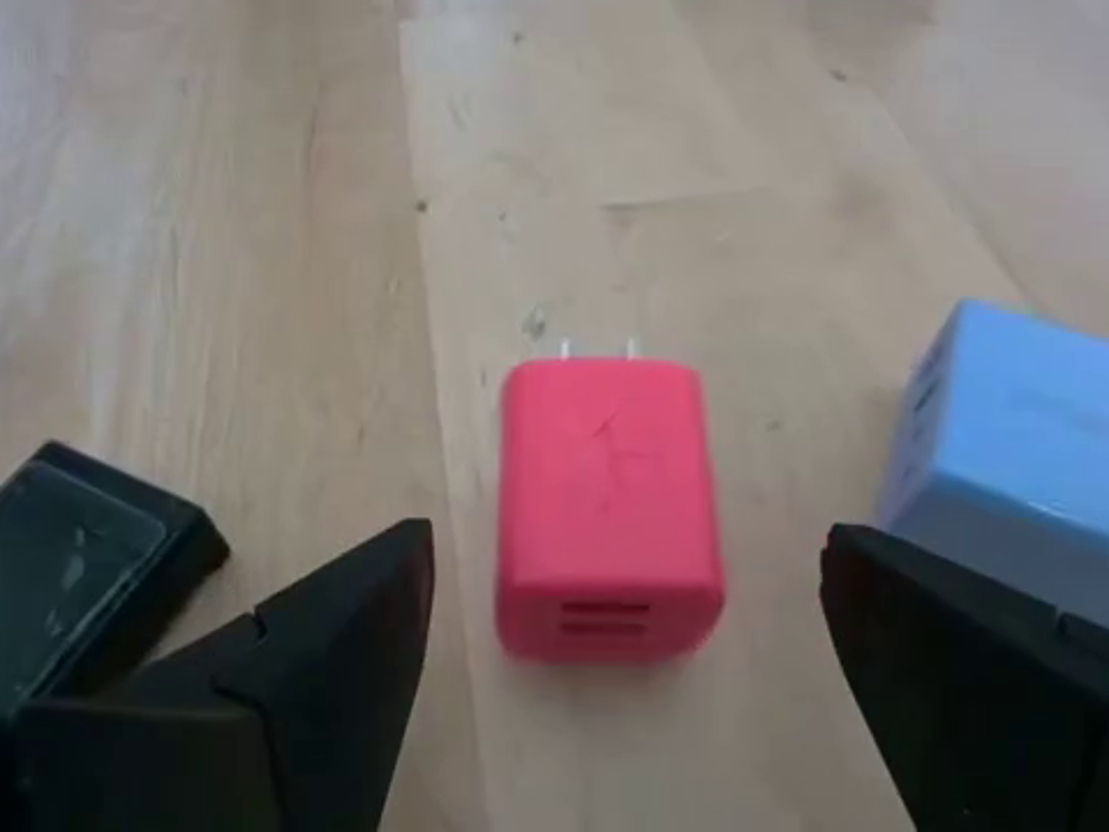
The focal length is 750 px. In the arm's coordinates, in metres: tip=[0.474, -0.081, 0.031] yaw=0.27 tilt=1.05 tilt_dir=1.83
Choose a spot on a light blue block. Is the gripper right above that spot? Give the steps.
Light blue block: pixel (1089, 472)
Where the gripper would land: (623, 547)
Offset right in the image: about 0.072 m
Offset up in the image: about 0.011 m
Image right, in the arm's axes = (cos(yaw), sin(yaw)) = (cos(0.27), sin(0.27)) = (0.964, 0.267)
Image up, in the arm's axes = (-sin(yaw), cos(yaw)) = (-0.267, 0.964)
Move = offset right * image right + offset up * image up = 0.072 * (0.964, 0.267) + 0.011 * (-0.267, 0.964) = (0.066, 0.030) m
Goal = tip + move = (0.474, -0.081) + (0.066, 0.030) = (0.540, -0.051) m
Length of the move = sqrt(0.066^2 + 0.030^2) = 0.072 m
Lined up (within 0.02 m)? 0.072 >= 0.02, so no
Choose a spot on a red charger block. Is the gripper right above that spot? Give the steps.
Red charger block: pixel (611, 558)
Where the gripper would land: (623, 547)
Offset right in the image: about -0.003 m
Offset up in the image: about -0.006 m
Image right, in the arm's axes = (cos(yaw), sin(yaw)) = (cos(0.27), sin(0.27)) = (0.964, 0.267)
Image up, in the arm's axes = (-sin(yaw), cos(yaw)) = (-0.267, 0.964)
Move = offset right * image right + offset up * image up = -0.003 * (0.964, 0.267) + (-0.006) * (-0.267, 0.964) = (-0.001, -0.007) m
Goal = tip + move = (0.474, -0.081) + (-0.001, -0.007) = (0.473, -0.088) m
Length of the move = sqrt((-0.001)^2 + (-0.007)^2) = 0.007 m
Lined up (within 0.02 m)? 0.007 < 0.02, so yes
